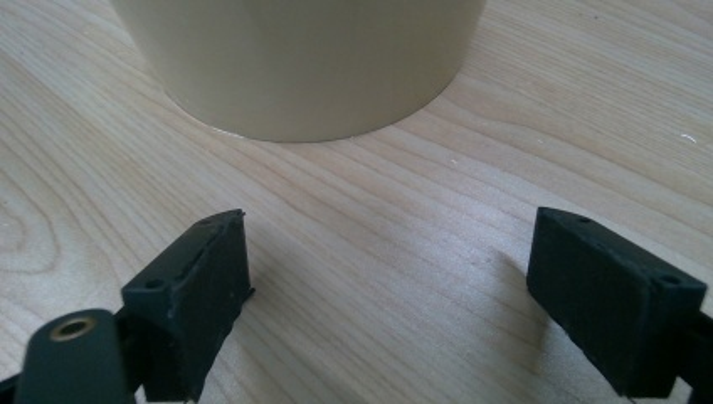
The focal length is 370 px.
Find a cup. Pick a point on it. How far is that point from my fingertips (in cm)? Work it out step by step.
Where the fingertips would meet: pixel (384, 223), depth ~ 11.2 cm
Cup: pixel (288, 71), depth ~ 10.1 cm
Ahead = object depth - fingertip depth = 10.1 - 11.2 = -1.1 cm
Right of the fingertips ~ -2.7 cm
Down from the fingertips ~ -4.2 cm
Total distance = sqrt(ahead**2 + right**2 + down**2) = sqrt((-1.1)**2 + (-2.7)**2 + (-4.2)**2) = 5.1 cm
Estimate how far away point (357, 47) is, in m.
0.098
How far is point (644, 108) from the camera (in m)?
0.133
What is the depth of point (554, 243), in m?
0.080
